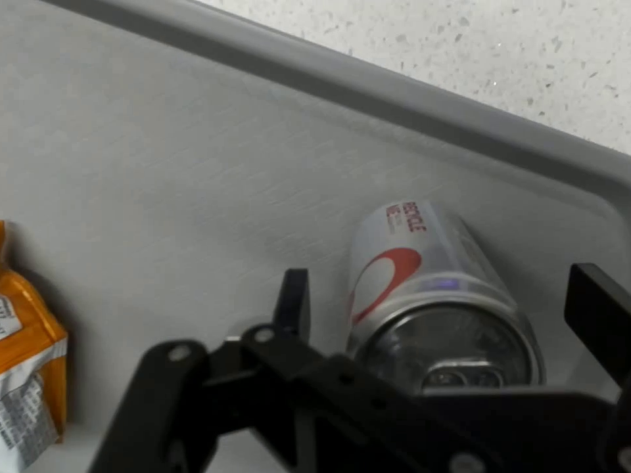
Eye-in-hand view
* **the spot at pixel (403, 247) depth estimate:** 0.158 m
* **the spot at pixel (484, 348) compared to the spot at pixel (468, 226), nearer:** the spot at pixel (484, 348)
* **camera-to-spot at pixel (473, 451) distance:** 0.069 m
* **estimated depth of the spot at pixel (156, 35):** 0.204 m
* **the spot at pixel (578, 100) distance from lens:** 0.204 m
* **camera depth of the spot at pixel (311, 445):** 0.094 m
